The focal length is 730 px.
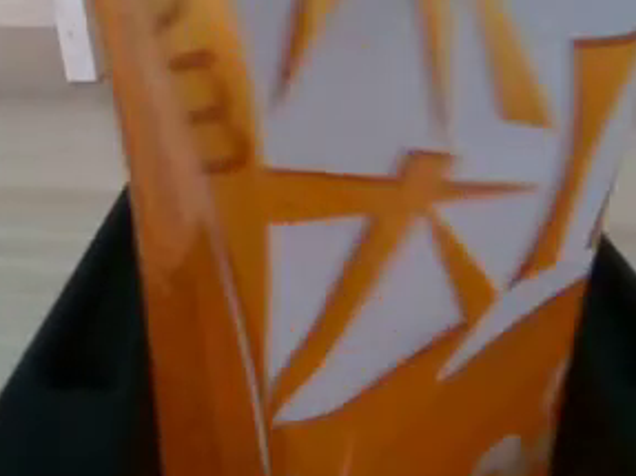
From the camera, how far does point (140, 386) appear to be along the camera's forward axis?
82 millimetres

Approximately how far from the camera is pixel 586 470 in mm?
85

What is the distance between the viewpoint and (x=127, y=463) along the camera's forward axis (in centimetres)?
7.4

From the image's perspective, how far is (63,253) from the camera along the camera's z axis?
0.802ft

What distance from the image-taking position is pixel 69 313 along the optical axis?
0.088 metres

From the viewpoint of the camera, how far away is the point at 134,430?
7.7 centimetres

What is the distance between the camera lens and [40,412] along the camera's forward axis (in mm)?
76

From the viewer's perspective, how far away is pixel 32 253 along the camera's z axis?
9.66 inches

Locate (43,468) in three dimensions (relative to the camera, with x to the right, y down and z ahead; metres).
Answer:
(-0.027, 0.022, 0.070)

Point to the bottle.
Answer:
(402, 200)
